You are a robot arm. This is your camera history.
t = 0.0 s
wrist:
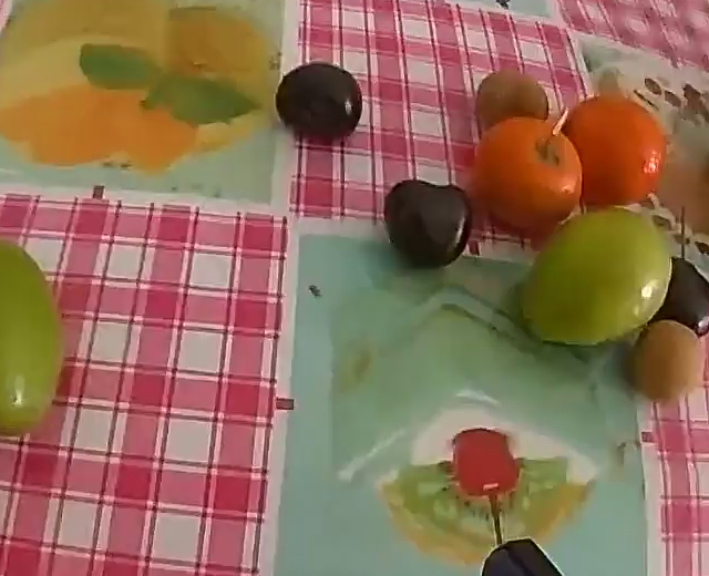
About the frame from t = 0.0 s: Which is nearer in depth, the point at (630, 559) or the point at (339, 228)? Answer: point at (630, 559)
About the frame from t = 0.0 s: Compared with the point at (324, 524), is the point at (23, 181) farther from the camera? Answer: yes
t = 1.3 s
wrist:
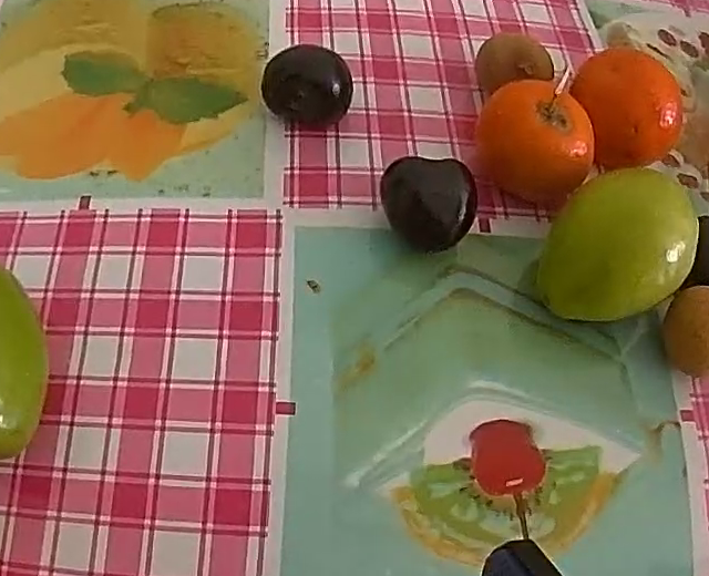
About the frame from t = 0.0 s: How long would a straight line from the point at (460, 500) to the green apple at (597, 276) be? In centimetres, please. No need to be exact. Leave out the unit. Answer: 7
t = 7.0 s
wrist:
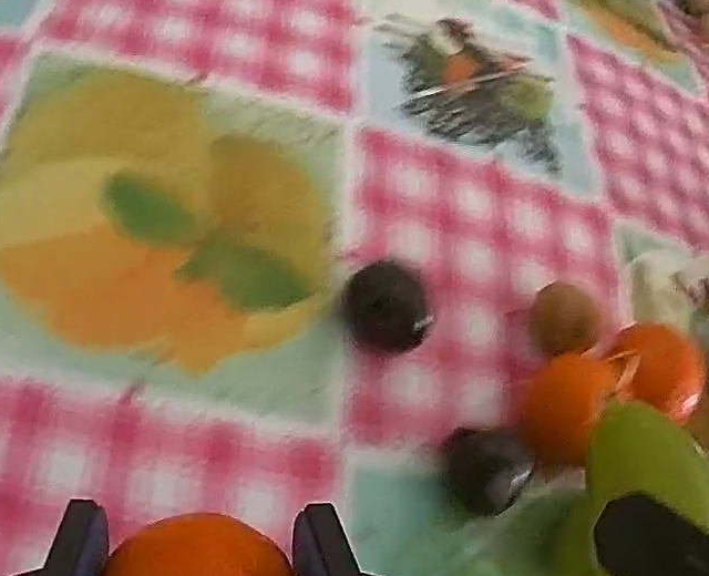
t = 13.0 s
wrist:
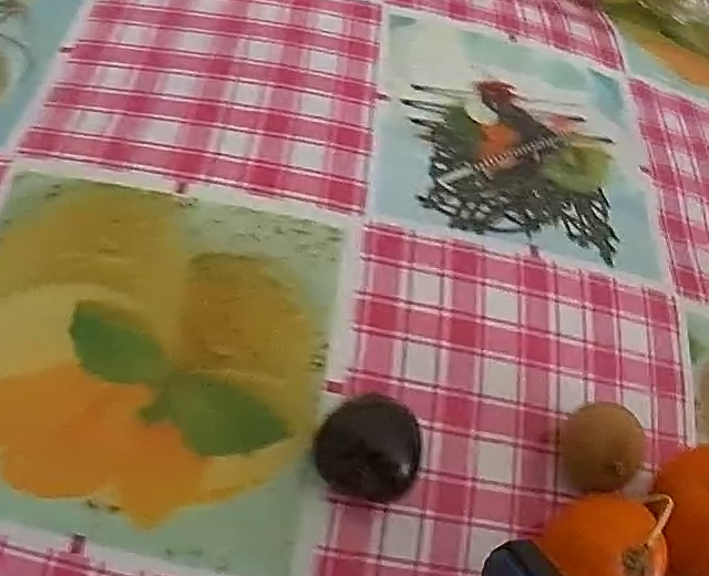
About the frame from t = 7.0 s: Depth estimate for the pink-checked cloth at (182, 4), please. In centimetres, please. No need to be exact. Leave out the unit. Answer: 25
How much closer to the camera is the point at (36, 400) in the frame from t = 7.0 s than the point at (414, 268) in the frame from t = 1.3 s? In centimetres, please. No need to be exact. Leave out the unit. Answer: 3
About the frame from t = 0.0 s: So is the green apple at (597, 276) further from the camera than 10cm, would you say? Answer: yes
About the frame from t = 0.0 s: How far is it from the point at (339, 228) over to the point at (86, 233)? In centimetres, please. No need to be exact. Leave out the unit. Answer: 8
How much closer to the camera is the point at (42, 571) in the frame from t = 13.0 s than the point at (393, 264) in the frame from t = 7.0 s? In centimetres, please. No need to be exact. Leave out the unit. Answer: 5
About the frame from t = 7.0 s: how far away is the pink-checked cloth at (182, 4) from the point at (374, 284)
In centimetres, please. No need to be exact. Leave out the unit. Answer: 14
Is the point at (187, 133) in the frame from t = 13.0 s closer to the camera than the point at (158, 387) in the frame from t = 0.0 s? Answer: no
